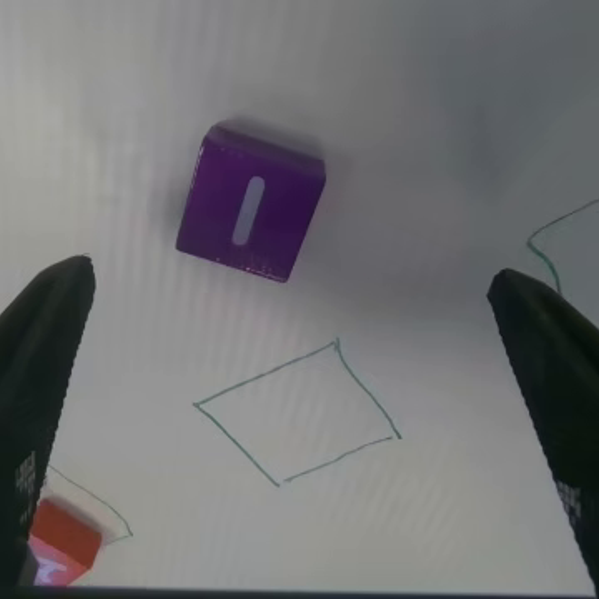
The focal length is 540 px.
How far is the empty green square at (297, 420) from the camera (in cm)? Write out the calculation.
Actual span ≈ 4.9 cm
Edges: (239, 447), (366, 389)
Span in pixels = sqrt((366 - 239)^2 + (447 - 389)^2) = 140 px
Depth = focal length * actual span / span in pixels = 540 * 4.9 / 140 = 18.9 cm
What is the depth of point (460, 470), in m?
0.183
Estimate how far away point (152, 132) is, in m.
0.137
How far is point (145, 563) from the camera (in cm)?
22.4
